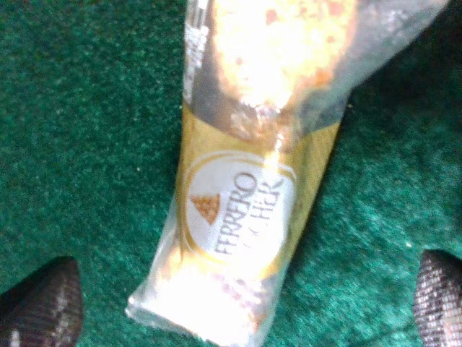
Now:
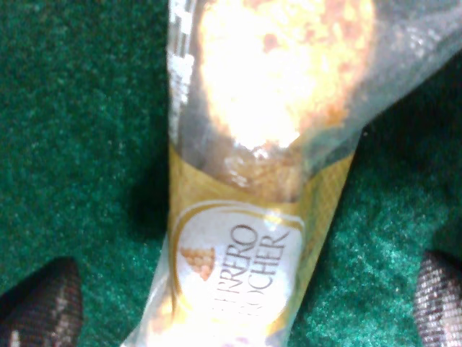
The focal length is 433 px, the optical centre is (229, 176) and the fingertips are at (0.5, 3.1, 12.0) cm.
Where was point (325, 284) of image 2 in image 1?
[313, 244]
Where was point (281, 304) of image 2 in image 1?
[275, 250]
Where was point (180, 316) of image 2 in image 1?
[188, 259]
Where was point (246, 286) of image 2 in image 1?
[246, 230]
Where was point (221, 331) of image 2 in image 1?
[222, 272]
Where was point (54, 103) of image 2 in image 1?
[79, 73]
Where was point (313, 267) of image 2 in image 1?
[303, 225]
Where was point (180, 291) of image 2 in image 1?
[189, 236]
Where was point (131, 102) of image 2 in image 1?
[147, 73]
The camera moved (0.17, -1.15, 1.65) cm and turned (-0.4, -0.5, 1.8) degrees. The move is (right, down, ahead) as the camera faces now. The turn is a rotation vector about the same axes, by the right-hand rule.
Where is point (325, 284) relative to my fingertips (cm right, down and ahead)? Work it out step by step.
Same point in image 1: (313, 244)
Lens distortion: small
Corrected for the turn = (313, 244) rotated by (0.4, 0.5, -1.8) degrees = (319, 238)
Shift in y = 238 - 284 = -46 px
Pixels from centre = 238 - 176 = 62 px
Depth = (focal length × move down - pixels from centre × move ahead) / shift = (433 × (-1.15) - 62 × 1.65) / (-46) = (-497.95 - 102.3) / (-46) = -600.25 / (-46) = 13.0 cm
Right of the camera = (x - centre x) × depth / focal length = (325 - 229) × 13.0 / 433 = 2.9 cm
Down from the camera = (y - centre y) × depth / focal length = (284 - 176) × 13.0 / 433 = 3.2 cm
Offset = (right, down, depth) - fingertips = (2.9, 3.2, 13.0) - (0.5, 3.1, 12.0) = (2.4, 0.1, 1.0) cm
Between the fingers? maybe
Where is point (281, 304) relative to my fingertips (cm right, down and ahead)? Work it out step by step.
Same point in image 1: (275, 250)
Lens distortion: small
Corrected for the turn = (275, 250) rotated by (0.4, 0.5, -1.8) degrees = (281, 245)
Shift in y = 245 - 304 = -59 px
Pixels from centre = 245 - 176 = 69 px
Depth = (focal length × move down - pixels from centre × move ahead) / shift = (433 × (-1.15) - 69 × 1.65) / (-59) = (-497.95 - 113.85) / (-59) = -611.8 / (-59) = 10.4 cm
Right of the camera = (x - centre x) × depth / focal length = (281 - 229) × 10.4 / 433 = 1.2 cm
Down from the camera = (y - centre y) × depth / focal length = (304 - 176) × 10.4 / 433 = 3.1 cm
Offset = (right, down, depth) - fingertips = (1.2, 3.1, 10.4) - (0.5, 3.1, 12.0) = (0.7, 0.0, -1.6) cm
Between the fingers? yes
